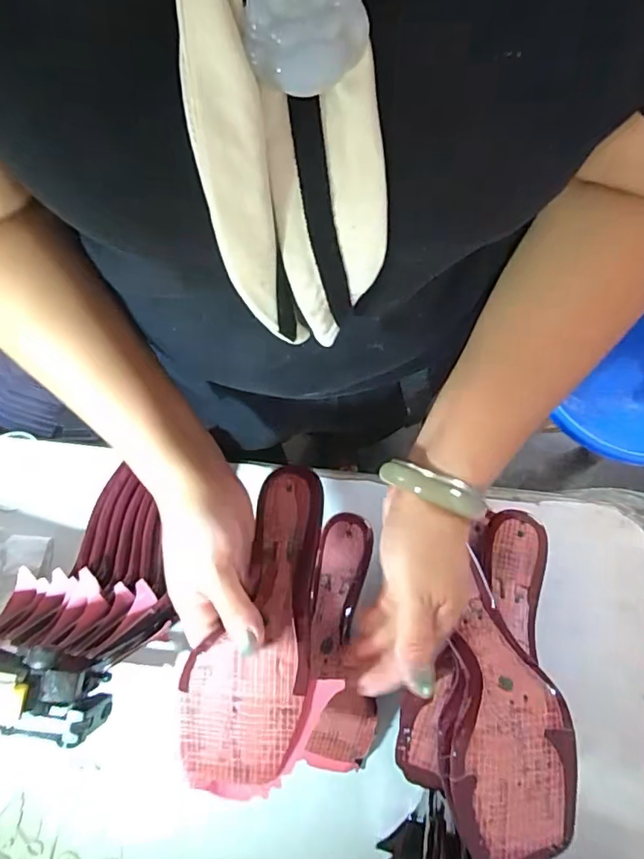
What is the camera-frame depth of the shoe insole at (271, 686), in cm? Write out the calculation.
Edges: (323, 489), (192, 788)
Real size across the view ≈ 23.1 cm
Size in the image = sqrt((323 - 192)^2 + (788 - 489)^2) = 326 px
Focal length ≈ 530 px
Depth = focal length * real size / size in the image = 530 * 23.1 / 326 = 37.6 cm
